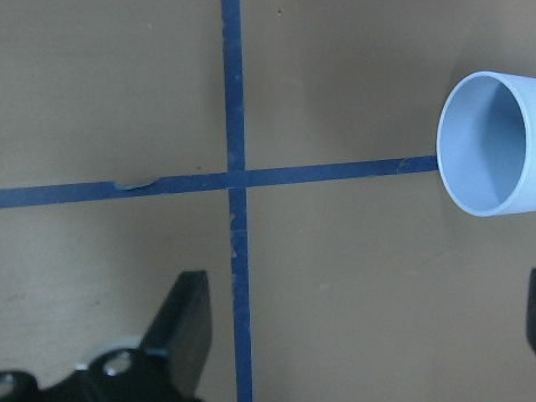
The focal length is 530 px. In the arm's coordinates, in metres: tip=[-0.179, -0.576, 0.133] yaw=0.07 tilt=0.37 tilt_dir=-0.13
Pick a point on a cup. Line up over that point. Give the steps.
Cup: at (528, 144)
Spot straight below the gripper: (257, 156)
Gap right in the image ≈ 0.114 m
Gap up in the image ≈ 0.014 m
Image right, in the arm's axes = (cos(yaw), sin(yaw)) = (cos(0.07), sin(0.07)) = (0.998, 0.070)
Image up, in the arm's axes = (-sin(yaw), cos(yaw)) = (-0.070, 0.998)
Move = gap right × image right + gap up × image up = 0.114 × (0.998, 0.070) + 0.014 × (-0.070, 0.998) = (0.113, 0.022) m
New position = tip + move = (-0.179, -0.576) + (0.113, 0.022) = (-0.066, -0.554) m
Length of the move = √(0.113² + 0.022²) = 0.115 m
Lined up before the move (within 0.02 m)? 0.115 ≥ 0.02, so no
